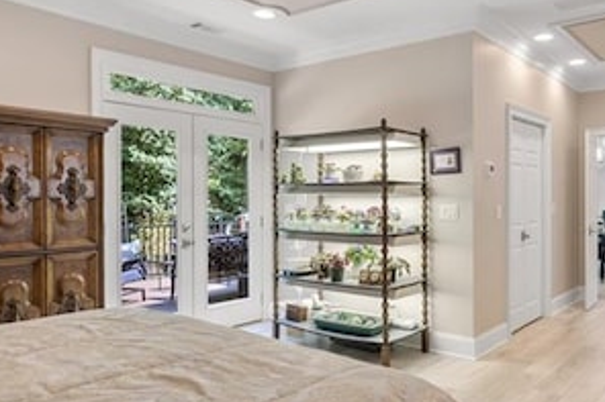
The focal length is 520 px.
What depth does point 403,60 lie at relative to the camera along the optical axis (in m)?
4.38

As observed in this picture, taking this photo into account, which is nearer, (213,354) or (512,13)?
(213,354)

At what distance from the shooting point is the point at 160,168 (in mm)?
4687

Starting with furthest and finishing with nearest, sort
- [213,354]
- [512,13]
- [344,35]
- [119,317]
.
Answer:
1. [344,35]
2. [512,13]
3. [119,317]
4. [213,354]

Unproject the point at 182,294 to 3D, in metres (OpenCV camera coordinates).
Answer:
(-0.96, 0.81, 4.74)

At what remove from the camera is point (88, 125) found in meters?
3.68

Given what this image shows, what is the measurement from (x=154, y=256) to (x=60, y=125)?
4.78 feet

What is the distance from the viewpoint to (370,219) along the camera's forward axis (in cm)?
437

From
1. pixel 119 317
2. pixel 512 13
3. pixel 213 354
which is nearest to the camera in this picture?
pixel 213 354

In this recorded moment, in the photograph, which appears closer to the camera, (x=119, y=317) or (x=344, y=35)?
(x=119, y=317)

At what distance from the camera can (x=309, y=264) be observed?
492cm

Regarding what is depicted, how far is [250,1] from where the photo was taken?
3.92 metres

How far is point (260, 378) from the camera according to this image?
145 centimetres

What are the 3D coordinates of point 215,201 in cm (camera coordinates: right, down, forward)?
(-73, 1, 503)

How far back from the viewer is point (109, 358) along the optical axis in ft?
5.64

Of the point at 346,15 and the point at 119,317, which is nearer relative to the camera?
the point at 119,317

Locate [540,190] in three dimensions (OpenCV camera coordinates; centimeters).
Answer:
(249, -11, 507)

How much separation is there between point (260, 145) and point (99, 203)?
1.95 meters

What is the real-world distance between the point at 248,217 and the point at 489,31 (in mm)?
2824

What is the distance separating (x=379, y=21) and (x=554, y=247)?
311 cm

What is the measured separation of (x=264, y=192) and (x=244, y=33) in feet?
4.97

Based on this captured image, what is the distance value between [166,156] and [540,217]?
143 inches

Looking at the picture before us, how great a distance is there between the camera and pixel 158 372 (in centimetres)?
155
